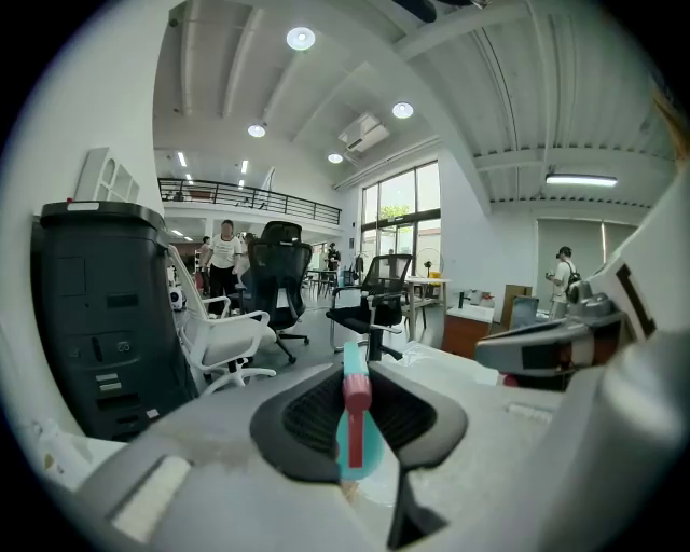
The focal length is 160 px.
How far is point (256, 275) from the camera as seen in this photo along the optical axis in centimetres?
107.4

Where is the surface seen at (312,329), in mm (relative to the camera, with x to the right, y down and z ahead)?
(-470, 658, 2022)

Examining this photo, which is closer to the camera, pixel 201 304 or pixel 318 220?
pixel 201 304

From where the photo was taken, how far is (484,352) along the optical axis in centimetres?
12.0

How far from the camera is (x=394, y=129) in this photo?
139.86 inches

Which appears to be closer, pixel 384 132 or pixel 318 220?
pixel 384 132

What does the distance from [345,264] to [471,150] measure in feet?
16.347

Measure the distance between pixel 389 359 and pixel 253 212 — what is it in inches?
215.12

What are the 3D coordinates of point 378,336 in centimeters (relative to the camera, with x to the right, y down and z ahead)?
(8.9, 17.2, 45.9)

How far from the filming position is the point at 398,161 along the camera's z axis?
411.7cm

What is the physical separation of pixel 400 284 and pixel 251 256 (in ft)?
3.686

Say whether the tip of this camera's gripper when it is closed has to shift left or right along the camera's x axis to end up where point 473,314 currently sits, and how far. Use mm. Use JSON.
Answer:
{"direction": "right", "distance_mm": 1145}

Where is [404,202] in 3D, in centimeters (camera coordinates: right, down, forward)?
(170.4, -232.1, 452.5)

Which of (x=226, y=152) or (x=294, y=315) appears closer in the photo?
(x=294, y=315)

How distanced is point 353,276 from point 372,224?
1.910 metres

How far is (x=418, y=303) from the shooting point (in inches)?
70.27

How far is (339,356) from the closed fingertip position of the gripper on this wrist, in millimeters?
1450

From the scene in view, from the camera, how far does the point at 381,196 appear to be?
516.9cm

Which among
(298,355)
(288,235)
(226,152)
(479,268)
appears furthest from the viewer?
(226,152)

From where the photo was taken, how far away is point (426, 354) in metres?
0.613

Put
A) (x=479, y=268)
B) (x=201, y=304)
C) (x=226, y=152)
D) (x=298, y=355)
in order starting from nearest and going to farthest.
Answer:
1. (x=201, y=304)
2. (x=298, y=355)
3. (x=479, y=268)
4. (x=226, y=152)

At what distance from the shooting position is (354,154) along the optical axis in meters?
4.740

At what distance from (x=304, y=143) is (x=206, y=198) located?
372.4cm

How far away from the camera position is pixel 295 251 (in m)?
1.202

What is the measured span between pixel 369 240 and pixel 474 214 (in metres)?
3.352

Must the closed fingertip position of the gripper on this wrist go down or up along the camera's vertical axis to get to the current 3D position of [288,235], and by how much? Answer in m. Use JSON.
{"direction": "up", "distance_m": 0.376}

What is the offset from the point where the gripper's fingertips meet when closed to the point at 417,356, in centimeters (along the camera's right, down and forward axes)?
(27.5, 26.5, 49.0)
